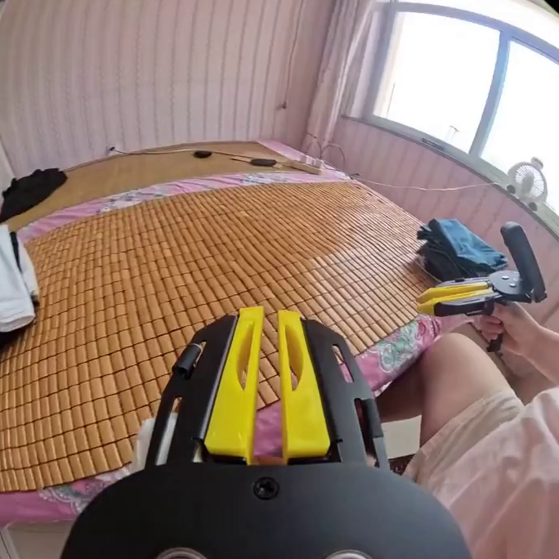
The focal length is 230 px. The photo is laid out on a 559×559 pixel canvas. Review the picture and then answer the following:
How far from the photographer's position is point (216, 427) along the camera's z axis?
0.060 m

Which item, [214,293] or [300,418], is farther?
[214,293]

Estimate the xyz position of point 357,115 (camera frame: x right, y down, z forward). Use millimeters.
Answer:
(639, -1368, 1597)

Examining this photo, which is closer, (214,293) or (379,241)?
(214,293)

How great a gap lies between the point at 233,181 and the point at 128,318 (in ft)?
2.491

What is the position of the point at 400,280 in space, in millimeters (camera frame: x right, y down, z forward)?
(346, -3, 610)

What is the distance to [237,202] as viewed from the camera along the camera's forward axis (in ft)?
2.584

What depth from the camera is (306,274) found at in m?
0.553

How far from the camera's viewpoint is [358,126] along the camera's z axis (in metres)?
1.568

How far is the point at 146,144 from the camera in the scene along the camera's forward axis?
1.269 meters

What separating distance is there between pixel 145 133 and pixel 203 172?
75.3cm

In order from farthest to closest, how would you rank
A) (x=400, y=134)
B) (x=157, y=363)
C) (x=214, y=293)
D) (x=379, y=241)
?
(x=400, y=134) → (x=379, y=241) → (x=214, y=293) → (x=157, y=363)

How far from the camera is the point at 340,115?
64.59 inches

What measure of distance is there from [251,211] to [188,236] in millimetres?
243

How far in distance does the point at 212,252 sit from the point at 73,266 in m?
0.370

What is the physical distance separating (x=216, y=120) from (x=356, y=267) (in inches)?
61.07

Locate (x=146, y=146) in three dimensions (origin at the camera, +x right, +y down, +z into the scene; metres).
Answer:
(-0.879, -0.925, 1.278)

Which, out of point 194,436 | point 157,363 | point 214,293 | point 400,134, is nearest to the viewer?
point 194,436

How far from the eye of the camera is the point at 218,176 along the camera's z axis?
969mm

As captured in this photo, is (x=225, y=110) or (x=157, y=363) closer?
(x=157, y=363)

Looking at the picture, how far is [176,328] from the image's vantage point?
1.250 ft

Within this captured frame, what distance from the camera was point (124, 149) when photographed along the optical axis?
1.200m

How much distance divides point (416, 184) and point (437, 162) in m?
0.220
